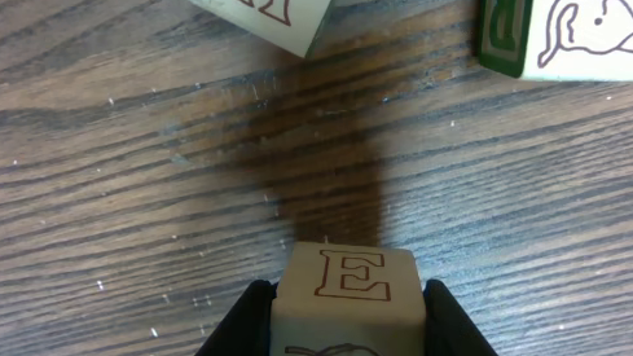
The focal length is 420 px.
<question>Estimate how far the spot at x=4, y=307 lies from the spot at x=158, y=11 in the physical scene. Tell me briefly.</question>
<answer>I get 0.107 meters.</answer>
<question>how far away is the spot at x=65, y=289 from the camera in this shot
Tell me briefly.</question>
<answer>Roughly 0.135 meters from the viewpoint.</answer>
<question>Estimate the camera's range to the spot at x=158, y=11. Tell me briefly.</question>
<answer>About 0.104 meters from the camera.</answer>
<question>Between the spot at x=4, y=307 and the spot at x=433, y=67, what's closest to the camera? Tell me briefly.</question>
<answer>Going with the spot at x=433, y=67.</answer>
